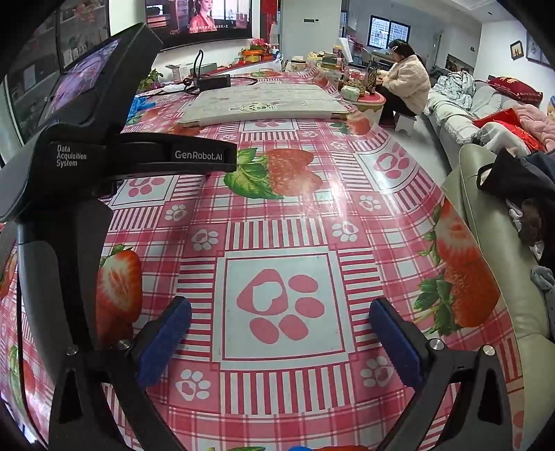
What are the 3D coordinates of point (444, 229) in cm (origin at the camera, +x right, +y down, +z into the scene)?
(11.3, -0.5, 11.5)

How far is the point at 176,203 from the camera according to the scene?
0.512ft

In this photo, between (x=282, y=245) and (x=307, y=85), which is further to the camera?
(x=307, y=85)

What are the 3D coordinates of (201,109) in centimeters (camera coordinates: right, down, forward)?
(-11.8, -19.2, 26.4)

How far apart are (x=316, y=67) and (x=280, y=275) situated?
532mm

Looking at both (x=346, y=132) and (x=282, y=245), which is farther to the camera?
(x=346, y=132)

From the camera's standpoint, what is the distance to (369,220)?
145 mm

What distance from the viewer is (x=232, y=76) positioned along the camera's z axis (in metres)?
0.45

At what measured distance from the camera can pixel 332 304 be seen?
10.9 cm

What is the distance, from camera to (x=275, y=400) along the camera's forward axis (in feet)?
0.26

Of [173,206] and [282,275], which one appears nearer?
[282,275]

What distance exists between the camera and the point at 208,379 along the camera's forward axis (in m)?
0.09

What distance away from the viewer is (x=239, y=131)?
9.13 inches

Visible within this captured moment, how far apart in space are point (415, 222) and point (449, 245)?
33 mm

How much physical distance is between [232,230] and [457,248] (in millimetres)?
151

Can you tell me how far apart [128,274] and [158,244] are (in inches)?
1.23

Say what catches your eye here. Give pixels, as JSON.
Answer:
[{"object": "sofa", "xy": [493, 194]}]

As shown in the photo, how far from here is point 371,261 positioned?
12.5cm
